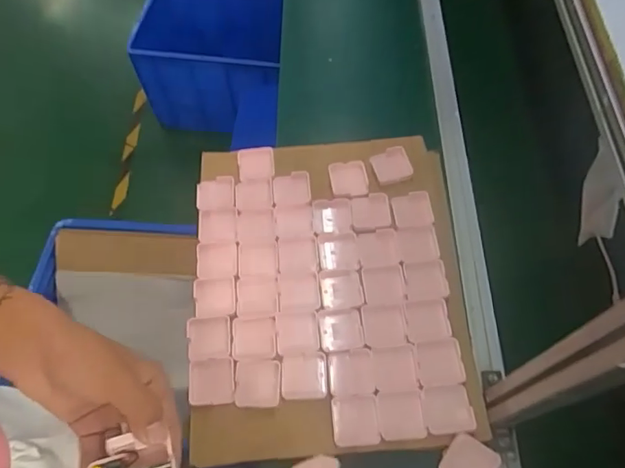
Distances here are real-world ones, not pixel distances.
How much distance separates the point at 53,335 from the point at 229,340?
13.56 inches

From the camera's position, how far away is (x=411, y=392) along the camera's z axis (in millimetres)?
652

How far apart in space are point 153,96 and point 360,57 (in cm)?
74.0

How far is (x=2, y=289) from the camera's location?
373 mm

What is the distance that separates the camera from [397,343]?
26.85 inches

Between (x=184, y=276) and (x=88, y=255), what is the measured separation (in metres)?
0.20

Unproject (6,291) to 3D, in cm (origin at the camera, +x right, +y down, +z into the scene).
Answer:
(-23.3, 4.4, 37.4)

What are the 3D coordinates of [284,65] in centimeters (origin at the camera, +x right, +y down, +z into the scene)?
(-8.6, -52.3, 151.9)

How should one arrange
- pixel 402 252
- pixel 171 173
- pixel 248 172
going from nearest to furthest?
pixel 402 252, pixel 248 172, pixel 171 173

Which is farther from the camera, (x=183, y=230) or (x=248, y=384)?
(x=183, y=230)

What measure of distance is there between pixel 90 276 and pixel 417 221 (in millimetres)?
664

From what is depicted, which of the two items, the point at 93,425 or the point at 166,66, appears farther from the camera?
the point at 166,66

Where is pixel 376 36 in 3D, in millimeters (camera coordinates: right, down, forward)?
(184, -572, 1421)

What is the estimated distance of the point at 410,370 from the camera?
2.177ft

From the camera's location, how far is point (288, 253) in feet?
2.48

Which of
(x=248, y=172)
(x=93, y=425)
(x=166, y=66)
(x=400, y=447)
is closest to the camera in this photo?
(x=93, y=425)

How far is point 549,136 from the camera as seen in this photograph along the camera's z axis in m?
0.94

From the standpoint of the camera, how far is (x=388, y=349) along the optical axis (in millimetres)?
680

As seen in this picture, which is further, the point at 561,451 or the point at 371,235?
the point at 371,235

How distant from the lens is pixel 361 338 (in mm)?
691

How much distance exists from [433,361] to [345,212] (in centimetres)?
26.8

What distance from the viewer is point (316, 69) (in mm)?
1501

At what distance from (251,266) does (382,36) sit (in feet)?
3.14
